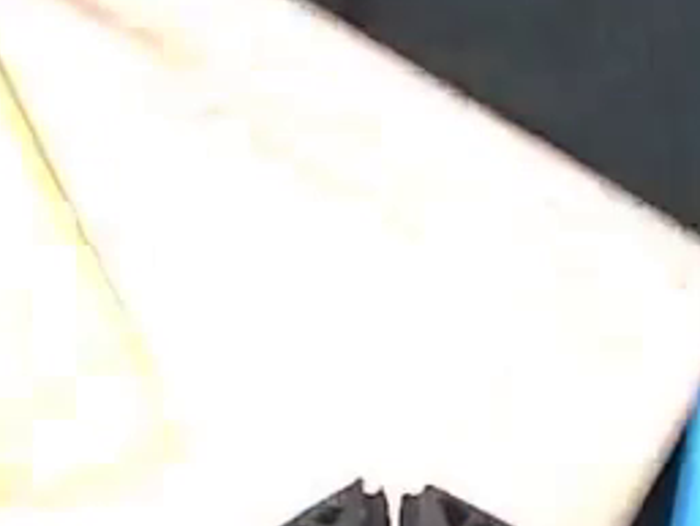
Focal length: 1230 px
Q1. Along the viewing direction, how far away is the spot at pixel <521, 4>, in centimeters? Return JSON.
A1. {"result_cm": 15.5}

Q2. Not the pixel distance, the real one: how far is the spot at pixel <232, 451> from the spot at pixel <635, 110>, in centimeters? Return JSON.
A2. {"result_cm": 6.6}

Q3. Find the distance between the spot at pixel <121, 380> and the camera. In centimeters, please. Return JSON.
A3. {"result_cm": 15.3}

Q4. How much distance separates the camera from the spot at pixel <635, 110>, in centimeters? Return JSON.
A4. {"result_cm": 15.4}

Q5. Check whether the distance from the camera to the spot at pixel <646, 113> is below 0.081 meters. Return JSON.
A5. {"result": false}

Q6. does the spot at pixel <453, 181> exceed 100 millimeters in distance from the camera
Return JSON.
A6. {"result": true}

